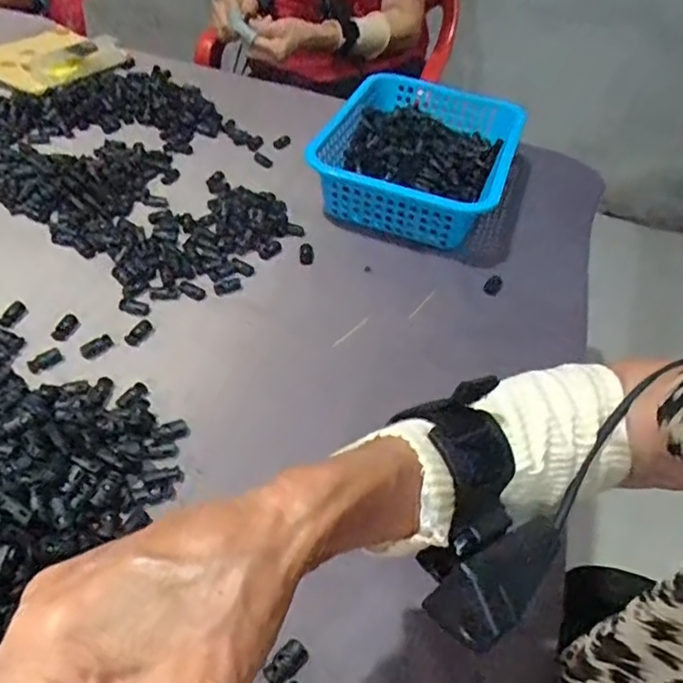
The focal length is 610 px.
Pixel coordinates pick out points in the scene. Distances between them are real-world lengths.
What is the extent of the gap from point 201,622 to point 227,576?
14 mm

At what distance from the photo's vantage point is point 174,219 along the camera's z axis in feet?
2.249

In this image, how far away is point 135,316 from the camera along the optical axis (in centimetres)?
57.7

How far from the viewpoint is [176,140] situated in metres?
0.814

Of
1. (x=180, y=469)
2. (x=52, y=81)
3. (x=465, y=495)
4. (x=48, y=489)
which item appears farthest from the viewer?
(x=52, y=81)

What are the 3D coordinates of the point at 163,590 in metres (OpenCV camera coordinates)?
(-0.050, 0.070, 0.172)

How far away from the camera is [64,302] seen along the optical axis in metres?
0.581

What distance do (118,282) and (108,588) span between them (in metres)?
0.484

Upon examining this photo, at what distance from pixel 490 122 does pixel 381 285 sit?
0.295 m

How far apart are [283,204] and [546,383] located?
0.478 metres

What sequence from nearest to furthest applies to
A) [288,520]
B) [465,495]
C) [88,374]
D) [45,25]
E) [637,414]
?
[288,520], [465,495], [637,414], [88,374], [45,25]

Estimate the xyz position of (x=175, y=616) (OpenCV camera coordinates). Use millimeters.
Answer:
(-46, 76, 169)

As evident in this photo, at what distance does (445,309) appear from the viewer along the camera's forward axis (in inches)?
25.99

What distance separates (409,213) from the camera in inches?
26.84

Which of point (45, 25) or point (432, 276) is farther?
point (45, 25)

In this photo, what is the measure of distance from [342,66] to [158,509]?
90.1 cm

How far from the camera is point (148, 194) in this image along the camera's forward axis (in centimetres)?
71.4

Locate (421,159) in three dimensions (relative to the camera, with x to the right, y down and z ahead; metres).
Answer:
(0.099, -0.225, 0.756)

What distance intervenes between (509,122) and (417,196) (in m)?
0.207

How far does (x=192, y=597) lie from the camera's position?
0.564ft

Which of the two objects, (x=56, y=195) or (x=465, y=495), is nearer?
(x=465, y=495)

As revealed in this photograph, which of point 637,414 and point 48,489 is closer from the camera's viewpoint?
point 637,414

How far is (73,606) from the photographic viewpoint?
16.6 cm
